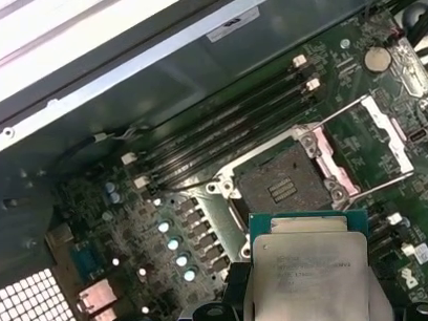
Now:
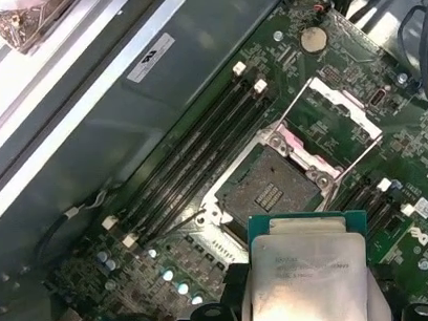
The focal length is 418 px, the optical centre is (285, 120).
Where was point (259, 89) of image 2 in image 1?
[311, 87]
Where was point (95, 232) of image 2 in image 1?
[112, 162]
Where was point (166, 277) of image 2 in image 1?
[161, 228]
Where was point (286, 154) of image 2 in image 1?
[313, 156]
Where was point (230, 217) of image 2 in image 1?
[239, 195]
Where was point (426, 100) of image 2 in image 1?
out of view
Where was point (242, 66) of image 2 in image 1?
[303, 60]
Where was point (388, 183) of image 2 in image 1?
[399, 218]
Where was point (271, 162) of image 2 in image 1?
[296, 158]
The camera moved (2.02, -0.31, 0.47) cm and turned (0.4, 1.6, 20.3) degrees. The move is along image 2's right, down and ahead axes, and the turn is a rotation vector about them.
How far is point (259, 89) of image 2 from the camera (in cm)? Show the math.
Match in image 1: (311, 87)
Lens distortion: small
Without the rotation = (311, 87) rotated by (-0.4, -1.6, -20.3) degrees = (287, 85)
Parallax in x = 287 - 259 = 28 px
Pixels from centre = 287 - 285 = 2 px
Depth = (focal length · move right - pixels from centre · move ahead) / parallax = (418 · 2.02 - 2 · 0.47) / 28 = (844.36 - 0.94) / 28 = 843.42 / 28 = 30.1 cm
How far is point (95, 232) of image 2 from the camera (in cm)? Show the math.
Match in image 1: (112, 162)
Lens distortion: small
Without the rotation = (112, 162) rotated by (-0.4, -1.6, -20.3) degrees = (124, 226)
Parallax in x = 124 - 95 = 29 px
Pixels from centre = 124 - 285 = -161 px
Depth = (focal length · move right - pixels from centre · move ahead) / parallax = (418 · 2.02 - (-161) · 0.47) / 29 = (844.36 - (-75.67)) / 29 = 920.03 / 29 = 31.7 cm
